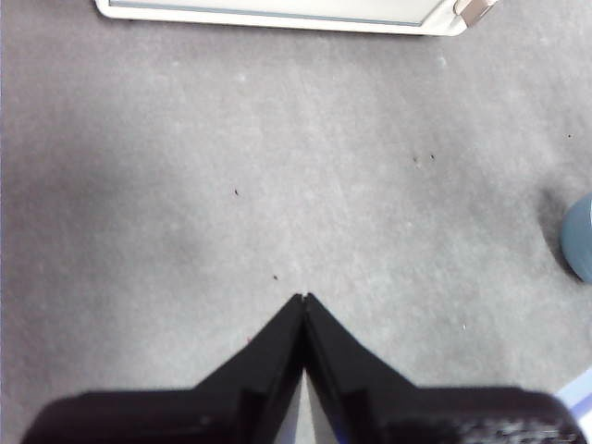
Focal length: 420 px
| L/R of the blue bowl at (x=576, y=228) w.r.t. gripper | right |
| the blue bowl at (x=576, y=228) forward separation from the gripper tips along the gripper's axis | 0.305 m |
